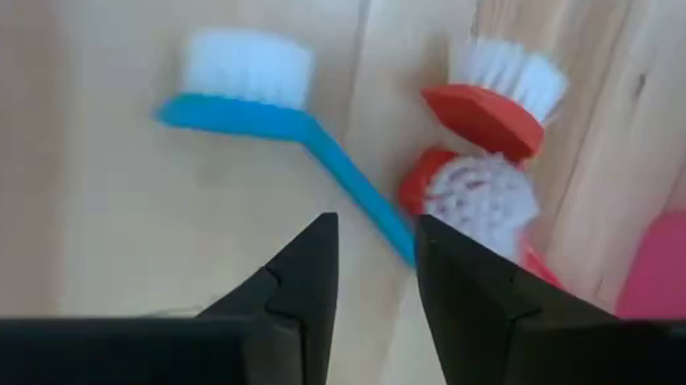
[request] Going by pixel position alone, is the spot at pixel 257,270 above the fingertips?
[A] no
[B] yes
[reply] [A] no
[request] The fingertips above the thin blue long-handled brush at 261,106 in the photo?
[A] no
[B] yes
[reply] [A] no
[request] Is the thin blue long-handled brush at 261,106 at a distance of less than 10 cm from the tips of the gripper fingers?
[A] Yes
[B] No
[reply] [A] Yes
